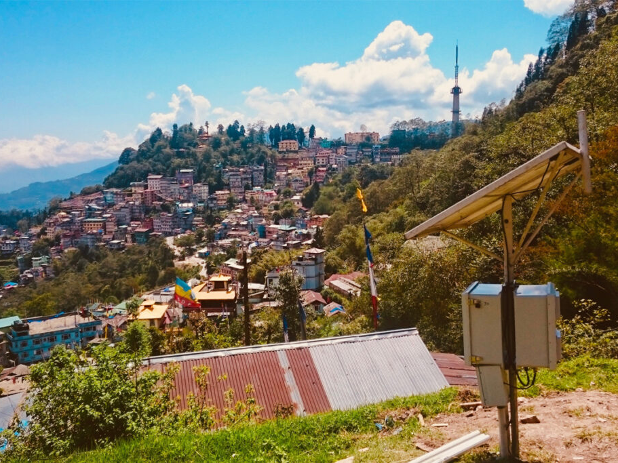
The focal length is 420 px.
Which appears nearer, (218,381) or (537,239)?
(218,381)

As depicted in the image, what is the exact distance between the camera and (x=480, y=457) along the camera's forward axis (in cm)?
309

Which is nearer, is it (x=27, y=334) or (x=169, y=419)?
(x=169, y=419)

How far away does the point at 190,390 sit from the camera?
706cm

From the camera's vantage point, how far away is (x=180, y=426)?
458cm

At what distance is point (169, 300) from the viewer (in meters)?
49.0

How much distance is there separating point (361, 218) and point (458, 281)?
27.5 metres

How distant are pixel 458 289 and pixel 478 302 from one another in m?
10.9

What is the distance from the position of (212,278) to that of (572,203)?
34176mm

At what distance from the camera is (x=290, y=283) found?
16.6m

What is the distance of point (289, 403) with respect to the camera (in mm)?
7041

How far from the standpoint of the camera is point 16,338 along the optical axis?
4161cm

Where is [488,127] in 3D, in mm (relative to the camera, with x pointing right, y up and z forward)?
(18298, 10663, 42283)

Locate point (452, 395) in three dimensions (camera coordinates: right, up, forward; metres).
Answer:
(1.80, -2.06, 5.20)

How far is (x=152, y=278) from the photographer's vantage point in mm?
65996

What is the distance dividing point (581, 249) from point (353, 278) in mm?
20981

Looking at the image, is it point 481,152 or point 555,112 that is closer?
point 555,112

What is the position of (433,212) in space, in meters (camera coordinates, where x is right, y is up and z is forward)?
(8.57, 1.30, 28.52)

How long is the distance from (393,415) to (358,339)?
3.65 metres

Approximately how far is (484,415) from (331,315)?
19.7 metres

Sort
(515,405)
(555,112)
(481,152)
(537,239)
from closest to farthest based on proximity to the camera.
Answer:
(515,405) → (537,239) → (555,112) → (481,152)

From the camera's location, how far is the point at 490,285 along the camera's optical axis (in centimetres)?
319

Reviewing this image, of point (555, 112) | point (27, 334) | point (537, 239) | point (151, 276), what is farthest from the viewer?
point (151, 276)
